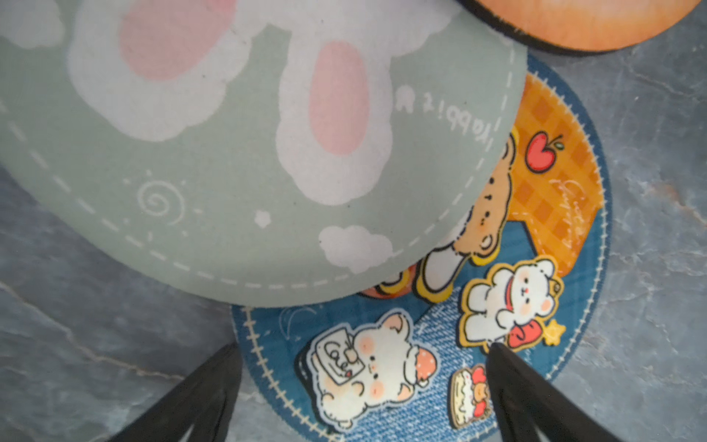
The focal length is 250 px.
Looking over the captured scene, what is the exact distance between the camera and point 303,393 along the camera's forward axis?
0.346ft

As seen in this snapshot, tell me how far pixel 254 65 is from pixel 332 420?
0.14m

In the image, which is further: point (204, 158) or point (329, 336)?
point (329, 336)

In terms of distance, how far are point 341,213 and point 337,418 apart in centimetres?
8.7

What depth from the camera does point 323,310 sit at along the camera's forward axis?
0.10 m

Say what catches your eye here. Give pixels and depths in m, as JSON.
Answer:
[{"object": "pale green rabbit coaster", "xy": [229, 172], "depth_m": 0.084}, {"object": "blue cartoon coaster", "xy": [420, 363], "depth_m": 0.115}]

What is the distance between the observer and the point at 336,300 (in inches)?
3.97

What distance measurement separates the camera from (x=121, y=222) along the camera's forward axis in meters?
0.08

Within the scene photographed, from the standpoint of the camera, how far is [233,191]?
3.38 inches

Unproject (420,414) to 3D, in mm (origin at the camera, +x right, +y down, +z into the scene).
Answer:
(32, 89, 120)

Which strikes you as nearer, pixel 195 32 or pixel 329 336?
pixel 195 32

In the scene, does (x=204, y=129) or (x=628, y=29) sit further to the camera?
(x=628, y=29)

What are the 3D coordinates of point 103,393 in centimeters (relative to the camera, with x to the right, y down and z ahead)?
(-9.4, 6.1, 9.2)

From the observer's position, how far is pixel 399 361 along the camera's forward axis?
0.11 m

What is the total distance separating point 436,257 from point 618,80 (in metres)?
0.12

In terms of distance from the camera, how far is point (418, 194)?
0.10 m

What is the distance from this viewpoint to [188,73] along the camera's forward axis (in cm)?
7.5

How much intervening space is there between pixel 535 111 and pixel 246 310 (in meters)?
0.14
